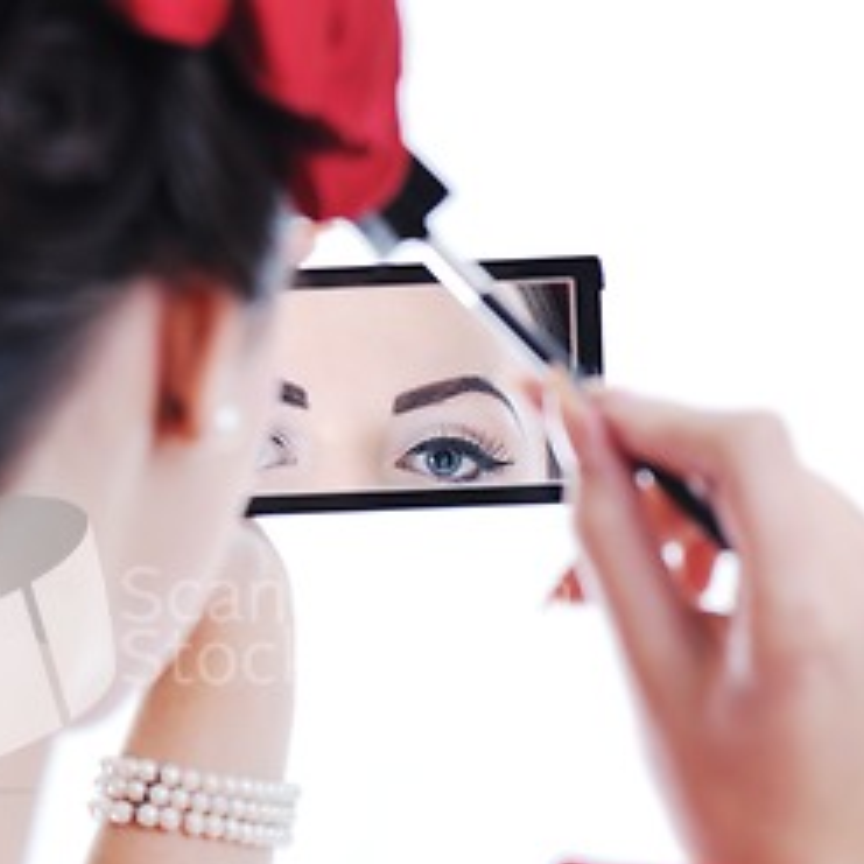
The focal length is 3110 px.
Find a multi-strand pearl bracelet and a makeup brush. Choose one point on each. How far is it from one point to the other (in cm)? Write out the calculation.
Multi-strand pearl bracelet: at (194, 802), depth: about 94.0 cm
Makeup brush: at (501, 316), depth: about 88.8 cm
Difference across the image: about 16.7 cm
Depth difference = 94.0 - 88.8 = 5.2 cm
Distance = sqrt(difference across the image^2 + depth difference^2) = sqrt(16.7^2 + 5.2^2) = 17.5 cm
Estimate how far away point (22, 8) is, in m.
0.722
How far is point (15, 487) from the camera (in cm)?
74.7
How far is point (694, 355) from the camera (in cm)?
120.1
